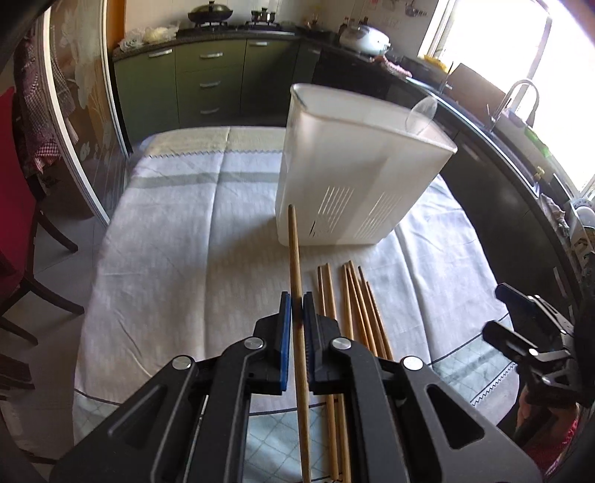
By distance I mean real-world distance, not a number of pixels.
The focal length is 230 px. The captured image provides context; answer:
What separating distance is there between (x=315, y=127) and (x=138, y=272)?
0.221m

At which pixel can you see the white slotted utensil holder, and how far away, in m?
[357, 178], 0.171 m

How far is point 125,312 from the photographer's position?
0.579 feet

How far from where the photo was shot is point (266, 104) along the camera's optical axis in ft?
5.114

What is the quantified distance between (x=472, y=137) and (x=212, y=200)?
89.5 cm

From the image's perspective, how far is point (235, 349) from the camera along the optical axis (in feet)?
0.245

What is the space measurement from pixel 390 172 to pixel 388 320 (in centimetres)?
15.5

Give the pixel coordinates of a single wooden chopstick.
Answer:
(296, 256)

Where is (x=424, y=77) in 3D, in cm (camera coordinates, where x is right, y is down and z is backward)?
(79.2, -102.6, -96.2)

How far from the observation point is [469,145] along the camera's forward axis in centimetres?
62.0

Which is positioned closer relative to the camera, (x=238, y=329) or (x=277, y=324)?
(x=277, y=324)

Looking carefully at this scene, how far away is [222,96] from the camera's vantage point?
1.327m

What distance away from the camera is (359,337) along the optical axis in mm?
210

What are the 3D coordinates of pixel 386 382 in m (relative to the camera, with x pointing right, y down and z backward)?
(0.032, 0.049, -0.065)

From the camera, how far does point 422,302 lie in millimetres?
245

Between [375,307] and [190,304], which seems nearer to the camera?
[190,304]

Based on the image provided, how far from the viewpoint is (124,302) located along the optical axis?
0.595ft

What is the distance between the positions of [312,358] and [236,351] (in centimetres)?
2.8

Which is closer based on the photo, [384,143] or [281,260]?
[384,143]
